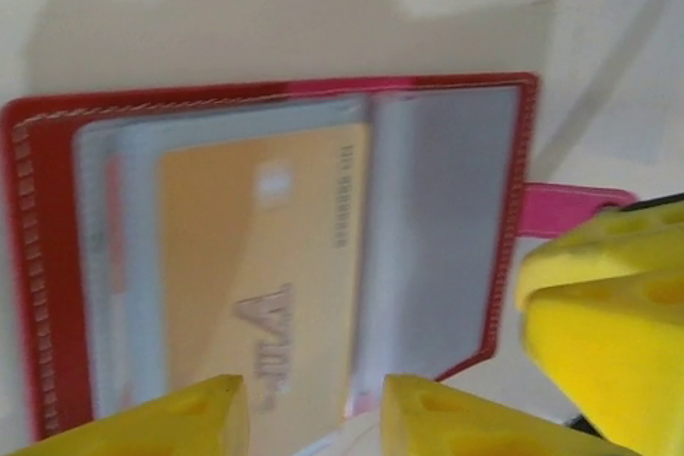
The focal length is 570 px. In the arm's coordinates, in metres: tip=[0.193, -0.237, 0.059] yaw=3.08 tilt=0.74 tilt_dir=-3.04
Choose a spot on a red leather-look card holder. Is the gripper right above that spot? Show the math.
Red leather-look card holder: pixel (45, 267)
Where the gripper would land: (207, 325)
Gap right in the image: about -0.026 m
Gap up in the image: about 0.020 m
Image right, in the arm's axes = (cos(yaw), sin(yaw)) = (cos(3.08), sin(3.08)) = (-0.998, 0.062)
Image up, in the arm's axes = (-sin(yaw), cos(yaw)) = (-0.062, -0.998)
Move = gap right * image right + gap up * image up = -0.026 * (-0.998, 0.062) + 0.020 * (-0.062, -0.998) = (0.025, -0.022) m
Target = tip + move = (0.193, -0.237) + (0.025, -0.022) = (0.218, -0.259) m
Distance to move = sqrt(0.025^2 + (-0.022)^2) = 0.033 m
Lined up (within 0.02 m)? 0.033 >= 0.02, so no
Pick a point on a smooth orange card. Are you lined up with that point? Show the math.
Smooth orange card: pixel (263, 281)
Where the gripper would land: (207, 325)
Gap right in the image: about 0.014 m
Gap up in the image: about 0.005 m
Image right, in the arm's axes = (cos(yaw), sin(yaw)) = (cos(3.08), sin(3.08)) = (-0.998, 0.062)
Image up, in the arm's axes = (-sin(yaw), cos(yaw)) = (-0.062, -0.998)
Move = gap right * image right + gap up * image up = 0.014 * (-0.998, 0.062) + 0.005 * (-0.062, -0.998) = (-0.014, -0.004) m
Target = tip + move = (0.193, -0.237) + (-0.014, -0.004) = (0.179, -0.241) m
Distance to move = sqrt((-0.014)^2 + (-0.004)^2) = 0.015 m
Lined up (within 0.02 m)? 0.015 < 0.02, so yes
